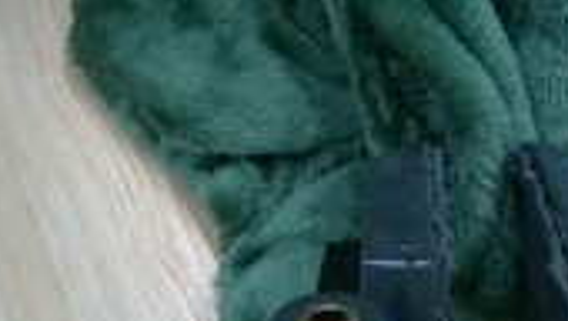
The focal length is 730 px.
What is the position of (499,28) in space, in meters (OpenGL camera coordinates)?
(0.030, 0.018, -0.096)

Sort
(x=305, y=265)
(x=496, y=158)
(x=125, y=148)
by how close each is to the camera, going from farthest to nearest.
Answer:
(x=125, y=148) > (x=305, y=265) > (x=496, y=158)

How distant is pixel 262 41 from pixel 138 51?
0.097 feet

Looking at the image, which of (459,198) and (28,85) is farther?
(28,85)

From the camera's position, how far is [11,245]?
0.19 meters

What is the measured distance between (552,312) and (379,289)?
2.0cm

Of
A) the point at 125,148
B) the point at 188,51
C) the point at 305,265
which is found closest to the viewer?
the point at 305,265

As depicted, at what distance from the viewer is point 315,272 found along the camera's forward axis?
13.5 centimetres

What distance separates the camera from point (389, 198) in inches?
3.32

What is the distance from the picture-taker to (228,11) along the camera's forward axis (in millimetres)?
187

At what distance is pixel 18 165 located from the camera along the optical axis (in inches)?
8.00

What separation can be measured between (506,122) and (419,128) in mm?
14

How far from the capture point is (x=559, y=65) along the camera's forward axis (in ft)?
0.31

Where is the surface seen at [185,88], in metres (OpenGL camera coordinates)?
(-0.022, 0.017, -0.176)

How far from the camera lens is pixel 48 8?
22.9 cm

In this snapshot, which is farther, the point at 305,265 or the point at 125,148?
the point at 125,148

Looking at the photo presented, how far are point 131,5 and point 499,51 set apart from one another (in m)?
0.12

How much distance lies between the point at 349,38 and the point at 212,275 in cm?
9.0

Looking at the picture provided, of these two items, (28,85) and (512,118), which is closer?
(512,118)

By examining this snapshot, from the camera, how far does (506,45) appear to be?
9.5cm

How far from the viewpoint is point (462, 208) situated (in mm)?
92

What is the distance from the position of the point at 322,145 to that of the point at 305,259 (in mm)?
42

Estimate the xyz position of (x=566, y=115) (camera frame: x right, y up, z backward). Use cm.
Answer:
(3.9, 0.6, -9.6)
